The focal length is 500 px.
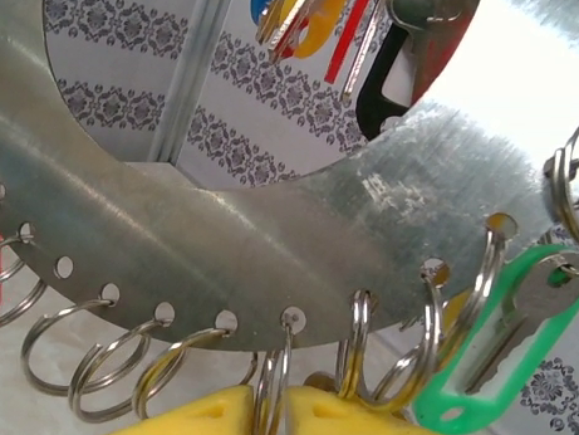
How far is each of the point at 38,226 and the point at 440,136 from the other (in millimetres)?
75

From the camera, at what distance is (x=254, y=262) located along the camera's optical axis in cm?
8.2

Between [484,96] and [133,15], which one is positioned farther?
[133,15]

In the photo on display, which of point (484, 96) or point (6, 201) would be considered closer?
point (484, 96)

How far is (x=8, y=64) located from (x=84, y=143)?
2.7cm

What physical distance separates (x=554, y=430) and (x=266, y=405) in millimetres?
582

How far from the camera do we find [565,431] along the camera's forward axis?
536 mm

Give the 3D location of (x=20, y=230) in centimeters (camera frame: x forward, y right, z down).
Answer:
(9.5, -5.3, 0.3)

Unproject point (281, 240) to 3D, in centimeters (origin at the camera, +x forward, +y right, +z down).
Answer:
(8.2, -0.1, 0.4)

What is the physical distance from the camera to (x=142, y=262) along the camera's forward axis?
8.7cm

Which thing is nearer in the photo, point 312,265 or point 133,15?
point 312,265

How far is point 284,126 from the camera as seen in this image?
0.760 meters

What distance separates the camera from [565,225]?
0.243 ft

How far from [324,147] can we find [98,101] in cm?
37.2

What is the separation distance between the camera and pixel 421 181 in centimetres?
7.7

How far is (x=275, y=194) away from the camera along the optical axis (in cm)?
8.2

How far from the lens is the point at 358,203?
0.079m
